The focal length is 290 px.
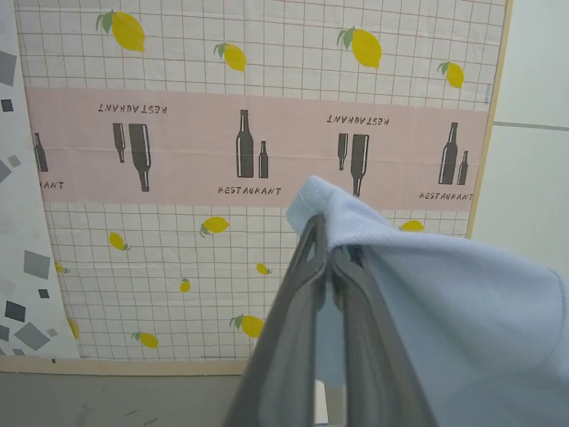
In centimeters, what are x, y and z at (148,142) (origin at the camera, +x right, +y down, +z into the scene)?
(-32.9, -17.3, 74.0)

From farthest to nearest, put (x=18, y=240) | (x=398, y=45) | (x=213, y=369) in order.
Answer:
1. (x=213, y=369)
2. (x=18, y=240)
3. (x=398, y=45)

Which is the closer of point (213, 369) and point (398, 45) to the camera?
point (398, 45)

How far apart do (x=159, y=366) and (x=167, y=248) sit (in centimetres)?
40.7

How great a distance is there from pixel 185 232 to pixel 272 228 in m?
0.232

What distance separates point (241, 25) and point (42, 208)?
67.5 centimetres

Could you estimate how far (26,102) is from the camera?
2.335 ft

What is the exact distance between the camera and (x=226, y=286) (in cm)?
86.4

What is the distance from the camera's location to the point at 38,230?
2.659 feet

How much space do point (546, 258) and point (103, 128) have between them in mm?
1513

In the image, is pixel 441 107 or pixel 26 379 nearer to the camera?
pixel 441 107

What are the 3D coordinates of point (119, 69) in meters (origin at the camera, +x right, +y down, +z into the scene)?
(-0.377, -0.329, 0.689)

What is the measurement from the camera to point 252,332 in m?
0.912

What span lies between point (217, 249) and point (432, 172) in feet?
2.039

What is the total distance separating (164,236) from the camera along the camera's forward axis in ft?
2.683

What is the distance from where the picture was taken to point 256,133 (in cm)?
73.0

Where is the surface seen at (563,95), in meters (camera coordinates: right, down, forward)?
(0.896, -0.381, 0.814)

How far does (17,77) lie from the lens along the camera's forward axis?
2.275 ft

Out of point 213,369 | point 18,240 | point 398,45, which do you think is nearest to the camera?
point 398,45

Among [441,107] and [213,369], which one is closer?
[441,107]

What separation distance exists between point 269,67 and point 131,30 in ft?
1.027

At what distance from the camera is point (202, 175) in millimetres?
764

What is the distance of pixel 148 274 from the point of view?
0.854 m
